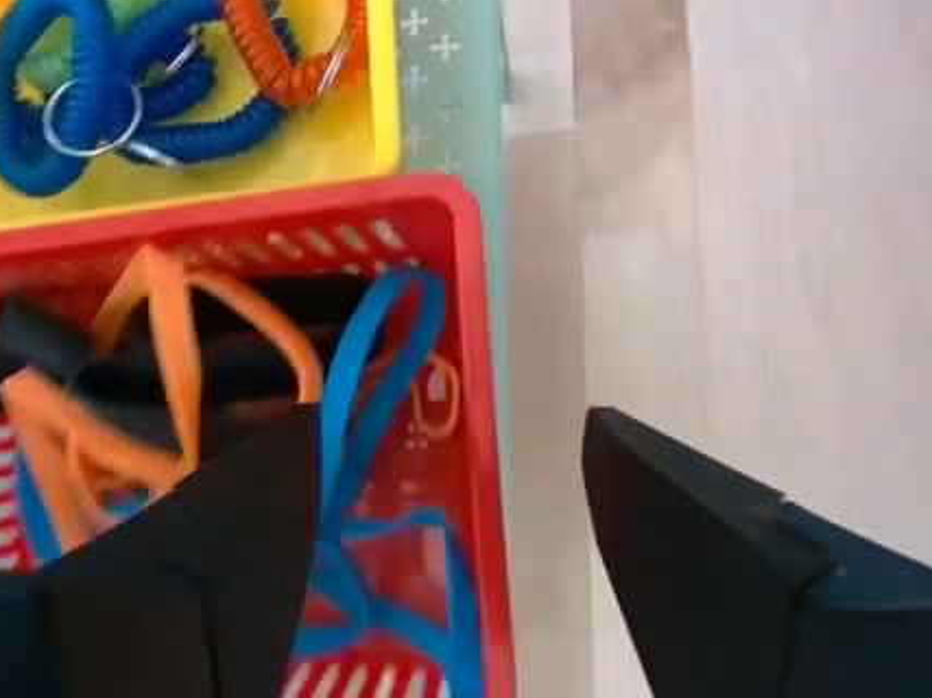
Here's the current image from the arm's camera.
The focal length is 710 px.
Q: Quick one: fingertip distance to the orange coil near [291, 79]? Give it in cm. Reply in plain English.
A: The orange coil near [291, 79] is located 10 cm from the end effector's fingertips.
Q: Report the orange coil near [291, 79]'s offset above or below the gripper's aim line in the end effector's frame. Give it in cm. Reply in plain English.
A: The up/down offset of the orange coil near [291, 79] from the tool axis, in the gripper frame, is 5 cm up.
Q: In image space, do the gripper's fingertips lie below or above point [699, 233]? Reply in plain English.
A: In the photo, the gripper's fingertips are below point [699, 233].
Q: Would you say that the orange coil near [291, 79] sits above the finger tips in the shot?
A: Yes.
